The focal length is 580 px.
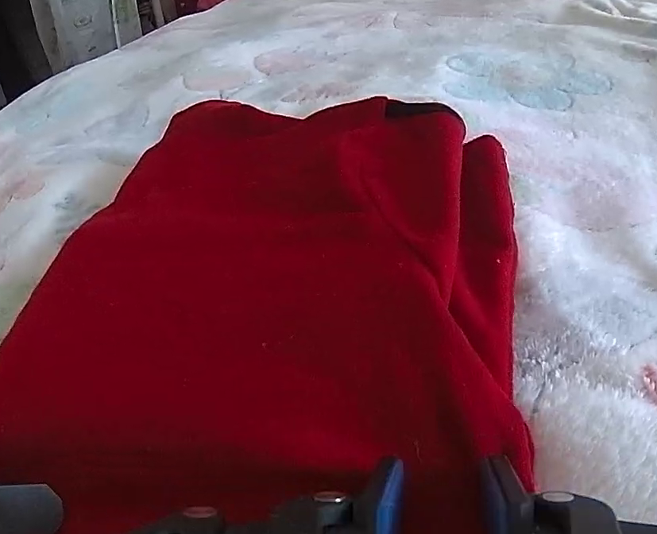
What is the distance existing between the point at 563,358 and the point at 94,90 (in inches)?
25.18

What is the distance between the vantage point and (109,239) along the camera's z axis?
296 millimetres

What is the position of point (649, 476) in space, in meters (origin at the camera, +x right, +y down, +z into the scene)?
(0.101, 0.066, 0.156)

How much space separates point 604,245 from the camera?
0.270 metres

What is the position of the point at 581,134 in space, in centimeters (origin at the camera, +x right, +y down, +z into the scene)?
(17.3, -9.7, 37.6)

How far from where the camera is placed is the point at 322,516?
0.293ft

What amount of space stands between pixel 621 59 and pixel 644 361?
40.5 cm

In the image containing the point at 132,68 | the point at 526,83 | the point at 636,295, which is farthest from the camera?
the point at 132,68

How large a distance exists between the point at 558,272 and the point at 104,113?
504 mm

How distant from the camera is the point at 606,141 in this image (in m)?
0.364

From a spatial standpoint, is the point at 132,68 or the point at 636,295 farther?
the point at 132,68

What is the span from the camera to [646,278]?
0.799 ft

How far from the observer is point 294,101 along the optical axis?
51.7 centimetres

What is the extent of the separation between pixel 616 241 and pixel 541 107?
0.615ft

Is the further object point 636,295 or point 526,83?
point 526,83

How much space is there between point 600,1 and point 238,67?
51.2 centimetres

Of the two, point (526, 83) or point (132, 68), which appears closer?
point (526, 83)

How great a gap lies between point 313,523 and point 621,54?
0.568 metres

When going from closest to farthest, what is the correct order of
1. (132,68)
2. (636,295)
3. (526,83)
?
(636,295) < (526,83) < (132,68)

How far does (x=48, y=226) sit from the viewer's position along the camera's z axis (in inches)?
14.87

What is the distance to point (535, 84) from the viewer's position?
46.4cm

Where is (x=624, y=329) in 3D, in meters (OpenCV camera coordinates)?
(0.121, 0.024, 0.217)

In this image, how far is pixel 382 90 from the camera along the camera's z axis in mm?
495
